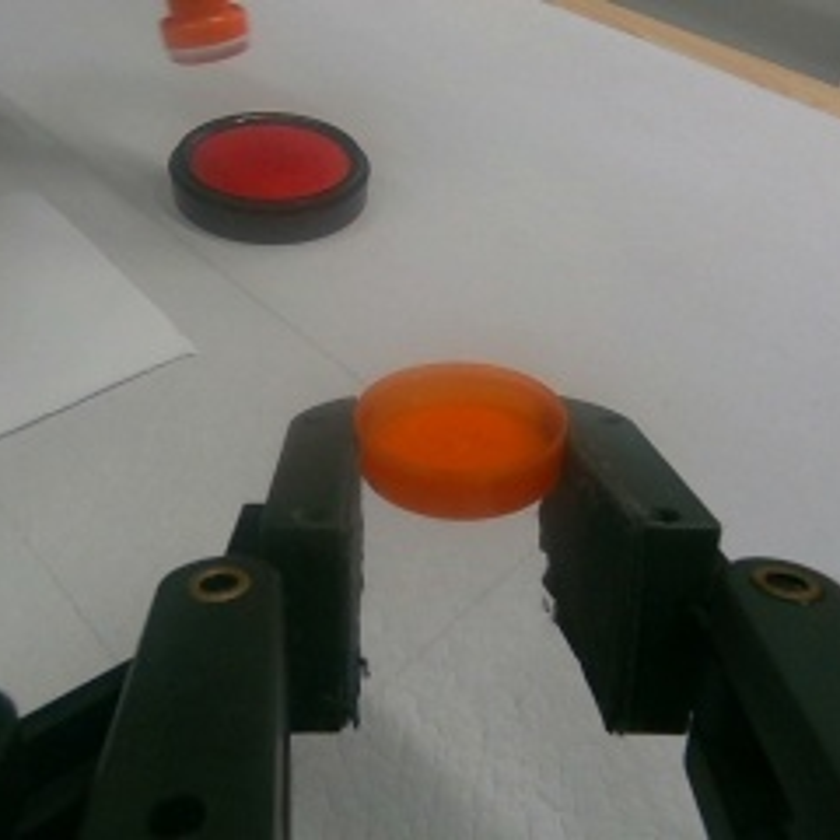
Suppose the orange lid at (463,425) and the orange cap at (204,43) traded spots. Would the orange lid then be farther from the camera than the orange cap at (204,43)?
yes
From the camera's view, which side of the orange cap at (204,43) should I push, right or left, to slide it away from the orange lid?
right
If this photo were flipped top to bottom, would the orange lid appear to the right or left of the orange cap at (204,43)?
right
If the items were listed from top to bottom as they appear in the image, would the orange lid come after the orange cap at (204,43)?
yes
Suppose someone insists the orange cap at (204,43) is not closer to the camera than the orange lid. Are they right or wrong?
right
